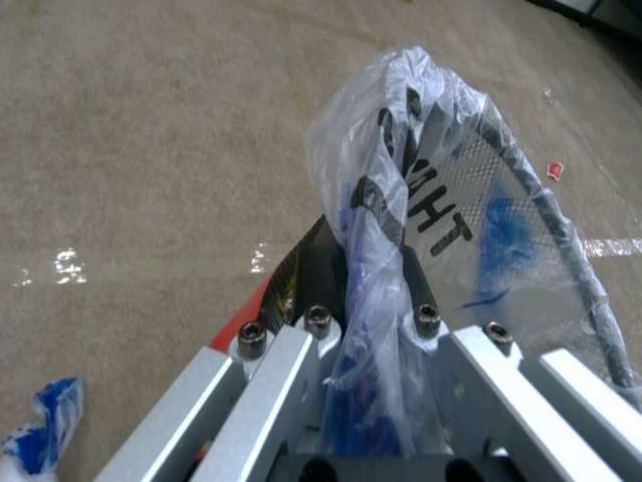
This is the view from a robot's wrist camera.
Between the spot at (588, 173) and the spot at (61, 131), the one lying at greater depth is the spot at (588, 173).
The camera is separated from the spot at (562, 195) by 981 mm.
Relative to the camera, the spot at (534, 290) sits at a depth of 188 mm.
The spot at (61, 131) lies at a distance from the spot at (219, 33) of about 394 mm.
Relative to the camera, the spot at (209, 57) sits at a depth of 722 mm.
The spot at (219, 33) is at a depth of 775 mm.
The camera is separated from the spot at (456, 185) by 188 mm.
